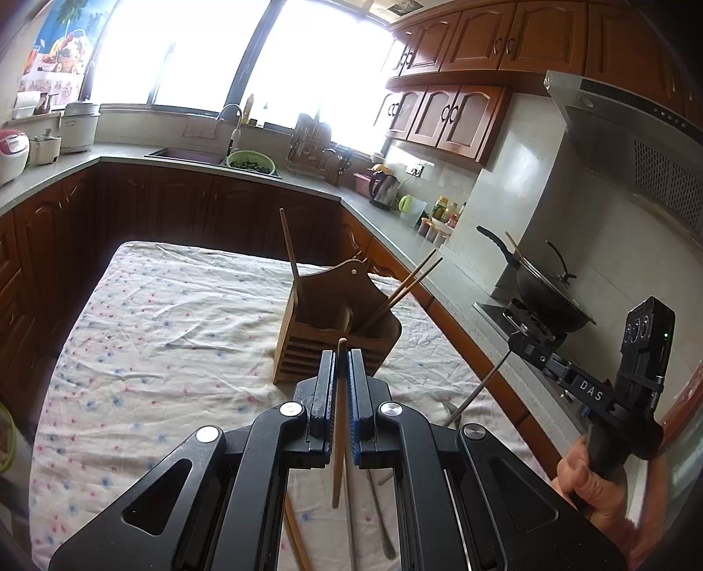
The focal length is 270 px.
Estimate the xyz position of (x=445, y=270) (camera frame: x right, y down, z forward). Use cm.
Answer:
(41.0, -6.7, 98.0)

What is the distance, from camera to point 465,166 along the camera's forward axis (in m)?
1.236

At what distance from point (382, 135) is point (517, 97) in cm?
106.9

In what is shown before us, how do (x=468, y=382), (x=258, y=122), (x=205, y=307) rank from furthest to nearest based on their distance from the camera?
1. (x=258, y=122)
2. (x=468, y=382)
3. (x=205, y=307)

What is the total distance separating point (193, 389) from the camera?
0.982 feet

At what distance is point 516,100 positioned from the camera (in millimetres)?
781

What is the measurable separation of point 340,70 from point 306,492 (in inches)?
94.84

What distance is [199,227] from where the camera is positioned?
132.7 centimetres

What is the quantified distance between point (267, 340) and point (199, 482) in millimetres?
402

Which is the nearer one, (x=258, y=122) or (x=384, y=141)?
(x=258, y=122)

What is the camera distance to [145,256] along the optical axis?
485mm

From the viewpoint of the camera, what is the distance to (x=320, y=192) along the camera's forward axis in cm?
144.0

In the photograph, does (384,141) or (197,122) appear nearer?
(197,122)

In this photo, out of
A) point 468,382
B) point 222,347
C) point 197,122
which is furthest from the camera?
point 197,122

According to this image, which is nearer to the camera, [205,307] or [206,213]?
[205,307]

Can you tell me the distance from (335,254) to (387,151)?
1.288 metres

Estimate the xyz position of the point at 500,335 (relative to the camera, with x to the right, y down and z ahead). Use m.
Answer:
(0.449, 0.131, 0.650)

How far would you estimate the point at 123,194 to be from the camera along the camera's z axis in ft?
3.419

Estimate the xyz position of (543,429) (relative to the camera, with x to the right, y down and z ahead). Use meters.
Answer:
(0.448, 0.309, 0.405)

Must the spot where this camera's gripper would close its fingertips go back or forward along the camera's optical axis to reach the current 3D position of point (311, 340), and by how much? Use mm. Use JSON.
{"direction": "forward", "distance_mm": 201}

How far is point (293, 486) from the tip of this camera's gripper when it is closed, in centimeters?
22.4

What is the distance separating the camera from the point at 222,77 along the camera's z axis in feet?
4.632

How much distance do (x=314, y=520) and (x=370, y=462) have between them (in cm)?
25.1

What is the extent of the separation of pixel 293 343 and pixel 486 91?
4.431 ft

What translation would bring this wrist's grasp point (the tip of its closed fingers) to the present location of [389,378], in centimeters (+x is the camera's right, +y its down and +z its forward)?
(9.0, 12.5, 32.5)

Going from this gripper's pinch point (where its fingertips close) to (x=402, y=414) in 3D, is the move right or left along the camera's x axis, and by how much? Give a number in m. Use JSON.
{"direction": "right", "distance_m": 0.019}

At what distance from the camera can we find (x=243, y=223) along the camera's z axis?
140.0 cm
